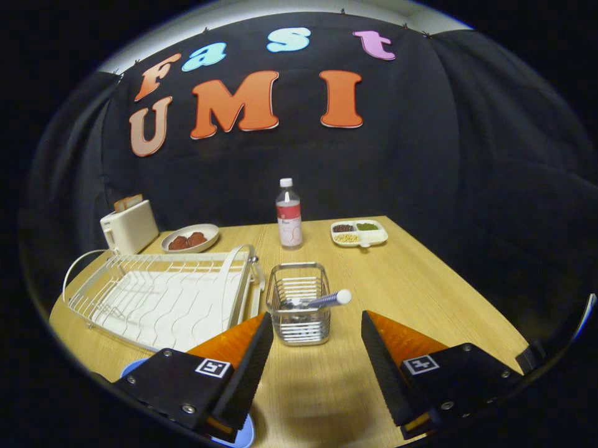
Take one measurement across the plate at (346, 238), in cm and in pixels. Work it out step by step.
True size ≈ 15.2 cm
Opposite edges: (331, 234), (386, 231)
Apparent size = √((386 - 331)² + (234 - 231)²) = 55 px
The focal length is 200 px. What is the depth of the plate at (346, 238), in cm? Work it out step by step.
Distance = focal length × true size / apparent size = 200 × 15.2 / 55 = 55.3 cm
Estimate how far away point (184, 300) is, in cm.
29.5
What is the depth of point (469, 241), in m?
0.578
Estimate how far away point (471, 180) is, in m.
0.521
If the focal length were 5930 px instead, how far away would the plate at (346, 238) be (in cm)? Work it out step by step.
Distance = focal length × true size / apparent size = 5930 × 15.2 / 55 = 1638.8 cm
